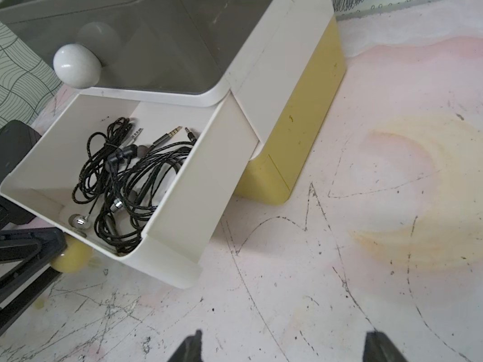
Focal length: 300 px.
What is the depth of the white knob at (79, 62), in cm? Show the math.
Real span ≈ 2.7 cm
Opposite edges: (65, 82), (89, 50)
Apparent span = √((89 - 65)² + (82 - 50)²) = 40 px
Distance = focal length × real span / apparent span = 300 × 2.7 / 40 = 20.2 cm
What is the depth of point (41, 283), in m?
0.23
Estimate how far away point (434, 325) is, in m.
0.21
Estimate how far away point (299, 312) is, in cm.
25.0
